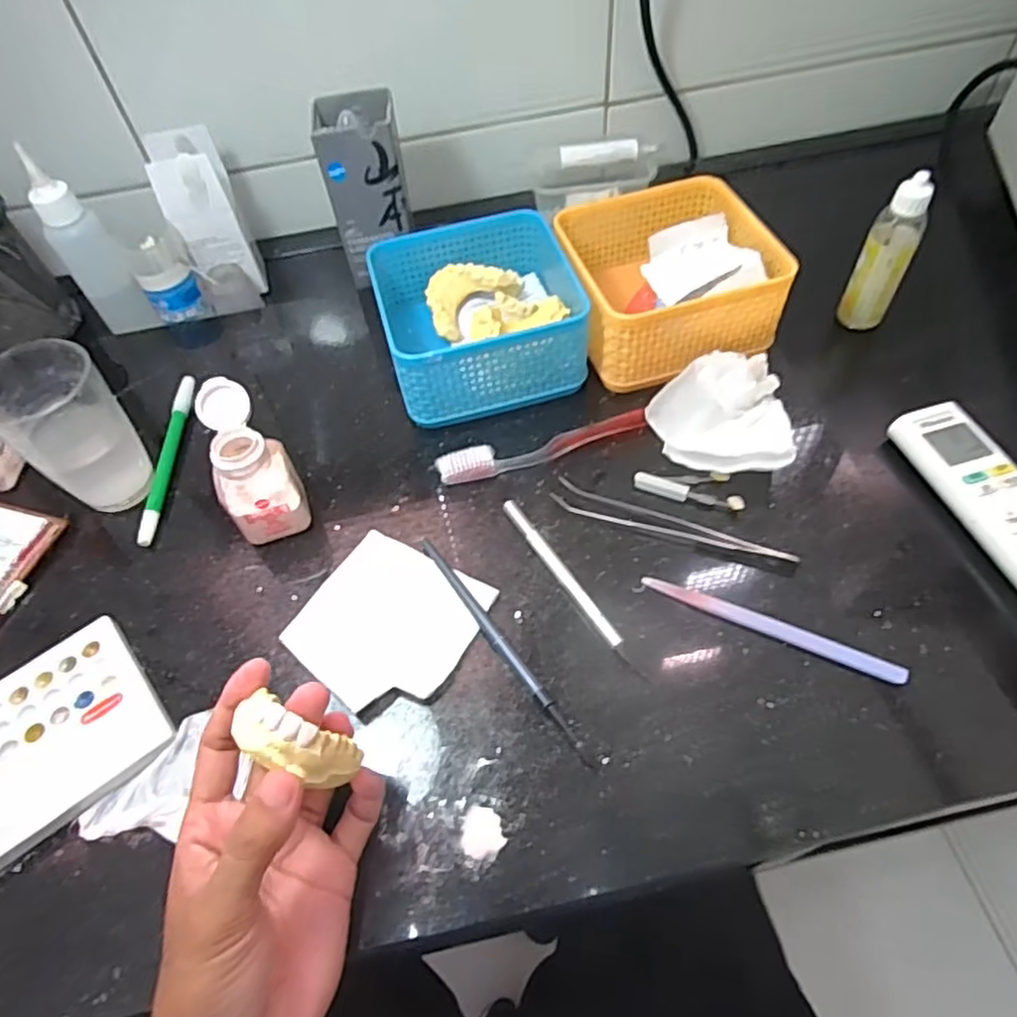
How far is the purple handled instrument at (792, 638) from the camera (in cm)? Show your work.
Edge pixels: (642, 580), (908, 680)
Physical size ≈ 15.4 cm
Size in pixels = √((908 − 642)² + (680 − 580)²) = 284 px
Focal length ≈ 660 px
Distance from the camera = focal length × physical size ÷ size in pixels = 660 × 15.4 ÷ 284 = 35.8 cm
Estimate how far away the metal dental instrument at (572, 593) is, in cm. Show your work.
Edge pixels: (505, 501), (643, 679)
Physical size ≈ 13.0 cm
Size in pixels = √((643 − 505)² + (679 − 501)²) = 225 px
Distance from the camera = focal length × physical size ÷ size in pixels = 660 × 13.0 ÷ 225 = 38.1 cm
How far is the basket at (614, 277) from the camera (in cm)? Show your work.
Edge pixels: (589, 318), (797, 260)
Physical size ≈ 15.6 cm
Size in pixels = √((797 − 589)² + (318 − 260)²) = 216 px
Distance from the camera = focal length × physical size ÷ size in pixels = 660 × 15.6 ÷ 216 = 47.7 cm
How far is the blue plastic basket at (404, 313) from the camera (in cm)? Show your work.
Edge pixels: (386, 344), (585, 291)
Physical size ≈ 14.8 cm
Size in pixels = √((585 − 386)² + (344 − 291)²) = 206 px
Distance from the camera = focal length × physical size ÷ size in pixels = 660 × 14.8 ÷ 206 = 47.4 cm
